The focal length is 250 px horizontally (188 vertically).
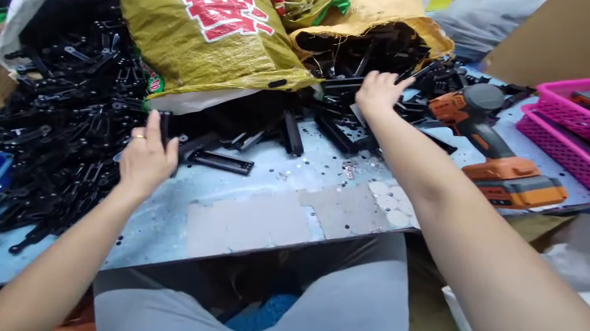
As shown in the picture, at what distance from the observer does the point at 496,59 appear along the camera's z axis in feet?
2.354

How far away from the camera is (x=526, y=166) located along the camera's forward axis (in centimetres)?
42.3

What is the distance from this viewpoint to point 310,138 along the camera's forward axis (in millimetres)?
570

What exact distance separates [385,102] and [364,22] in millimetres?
274

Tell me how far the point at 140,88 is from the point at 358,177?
1.740 ft

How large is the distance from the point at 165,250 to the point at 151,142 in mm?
235

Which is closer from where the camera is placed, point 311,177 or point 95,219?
point 95,219

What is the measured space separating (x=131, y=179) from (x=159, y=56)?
1.006ft

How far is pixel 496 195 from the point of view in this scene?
441mm

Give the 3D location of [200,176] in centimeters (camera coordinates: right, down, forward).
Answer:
(-19.0, 2.8, 49.9)

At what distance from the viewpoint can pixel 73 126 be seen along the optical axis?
1.539 feet

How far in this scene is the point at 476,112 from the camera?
431 millimetres

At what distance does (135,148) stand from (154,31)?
0.296 metres

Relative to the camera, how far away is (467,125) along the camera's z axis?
457mm

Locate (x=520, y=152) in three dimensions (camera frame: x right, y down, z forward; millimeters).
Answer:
(465, -46, 612)

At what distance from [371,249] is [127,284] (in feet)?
1.520

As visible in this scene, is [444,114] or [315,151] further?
[315,151]

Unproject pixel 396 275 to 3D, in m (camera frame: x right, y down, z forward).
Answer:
(0.175, 0.252, 0.545)

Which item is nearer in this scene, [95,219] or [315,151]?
[95,219]

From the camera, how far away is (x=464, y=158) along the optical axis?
0.583 metres

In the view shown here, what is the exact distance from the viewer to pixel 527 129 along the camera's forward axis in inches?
24.65
